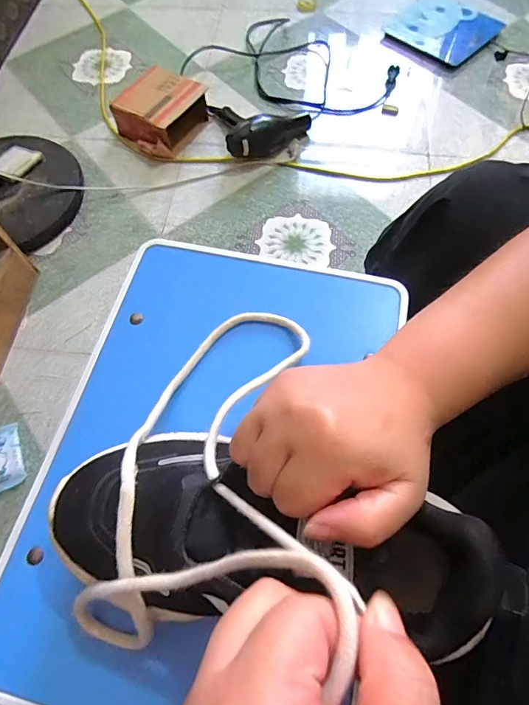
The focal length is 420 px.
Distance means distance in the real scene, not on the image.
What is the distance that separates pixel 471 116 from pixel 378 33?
0.40 m

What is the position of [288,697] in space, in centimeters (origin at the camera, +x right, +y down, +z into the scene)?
(0.6, 8.8, 10.4)

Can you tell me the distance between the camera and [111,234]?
0.96 metres

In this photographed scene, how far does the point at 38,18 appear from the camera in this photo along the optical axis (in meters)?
1.37

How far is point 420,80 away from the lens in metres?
1.21

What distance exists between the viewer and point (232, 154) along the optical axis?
1024mm

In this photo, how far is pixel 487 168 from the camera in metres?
0.36

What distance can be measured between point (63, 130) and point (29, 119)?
110 mm

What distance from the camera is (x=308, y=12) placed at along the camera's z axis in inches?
52.08

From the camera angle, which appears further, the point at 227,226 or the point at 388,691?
the point at 227,226

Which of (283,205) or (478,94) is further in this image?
(478,94)

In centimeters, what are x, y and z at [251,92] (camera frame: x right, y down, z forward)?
(-3.7, -73.0, 119.3)

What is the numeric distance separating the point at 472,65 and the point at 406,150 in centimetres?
38.7

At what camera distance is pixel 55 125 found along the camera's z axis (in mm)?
1150

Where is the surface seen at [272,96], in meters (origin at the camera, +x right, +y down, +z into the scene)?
(0.022, -0.699, 1.160)

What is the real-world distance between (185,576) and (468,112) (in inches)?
51.66

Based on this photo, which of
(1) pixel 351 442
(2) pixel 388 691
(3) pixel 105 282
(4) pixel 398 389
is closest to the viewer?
(2) pixel 388 691

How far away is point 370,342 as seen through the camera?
0.34 meters

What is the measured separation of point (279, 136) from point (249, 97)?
254 millimetres

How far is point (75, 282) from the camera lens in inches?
36.60

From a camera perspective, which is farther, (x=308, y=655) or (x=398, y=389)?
(x=398, y=389)

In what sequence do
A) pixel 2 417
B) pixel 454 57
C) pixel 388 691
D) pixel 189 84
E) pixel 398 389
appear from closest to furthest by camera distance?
pixel 388 691, pixel 398 389, pixel 2 417, pixel 189 84, pixel 454 57

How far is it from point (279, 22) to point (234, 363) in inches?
55.68
